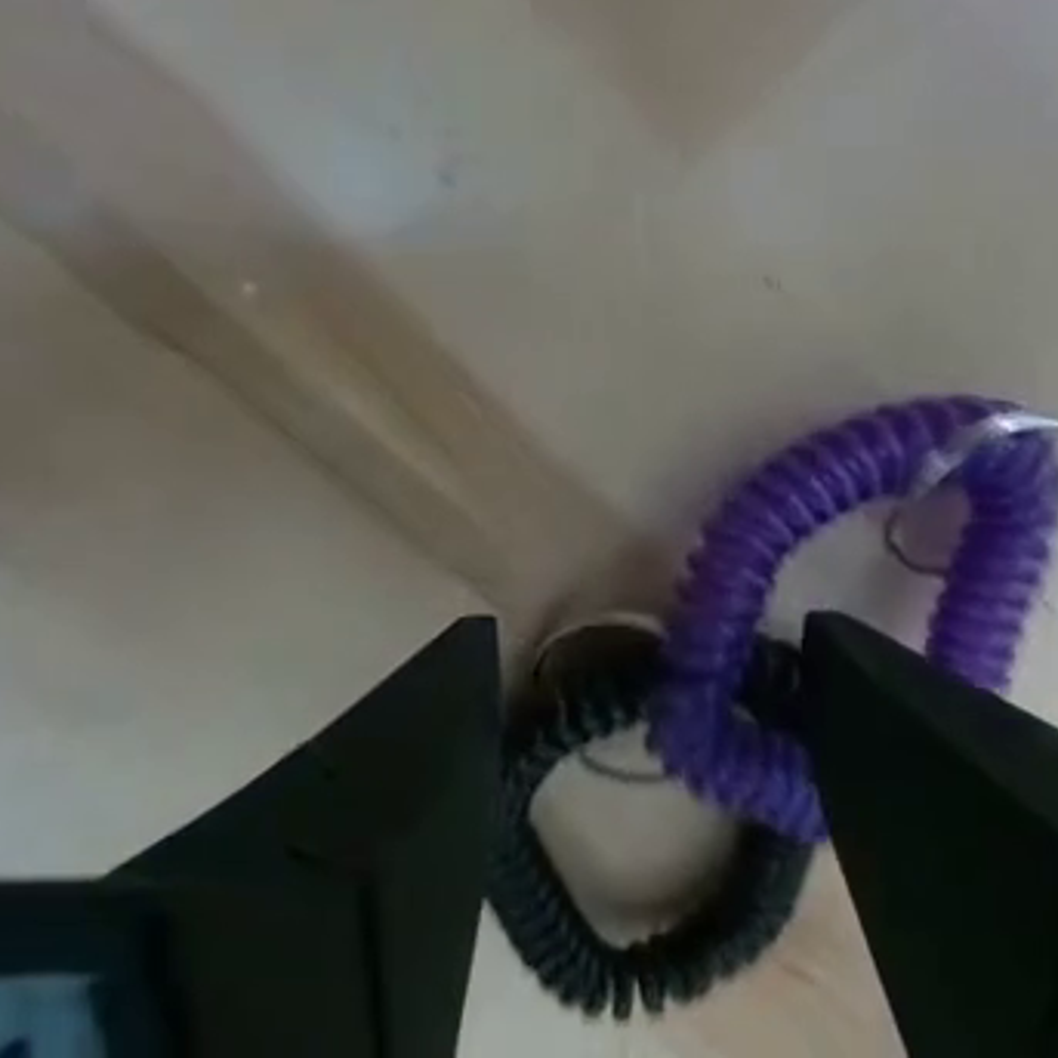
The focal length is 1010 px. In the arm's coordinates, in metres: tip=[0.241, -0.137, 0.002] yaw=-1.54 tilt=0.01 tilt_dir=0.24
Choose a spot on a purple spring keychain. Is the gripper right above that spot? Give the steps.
Purple spring keychain: at (865, 535)
Spot straight below the gripper: (666, 635)
Error right in the picture: about 0.024 m
Error up in the picture: about 0.008 m
Picture right, in the arm's axes = (cos(yaw), sin(yaw)) = (cos(-1.54), sin(-1.54)) = (0.031, -1.000)
Picture up, in the arm's axes = (-sin(yaw), cos(yaw)) = (1.000, 0.031)
Move = error right * picture right + error up * picture up = 0.024 * (0.031, -1.000) + 0.008 * (1.000, 0.031) = (0.009, -0.024) m
Target = tip + move = (0.241, -0.137) + (0.009, -0.024) = (0.250, -0.161) m
Distance to move = sqrt(0.009^2 + (-0.024)^2) = 0.026 m
Lined up (within 0.02 m)? 0.026 >= 0.02, so no
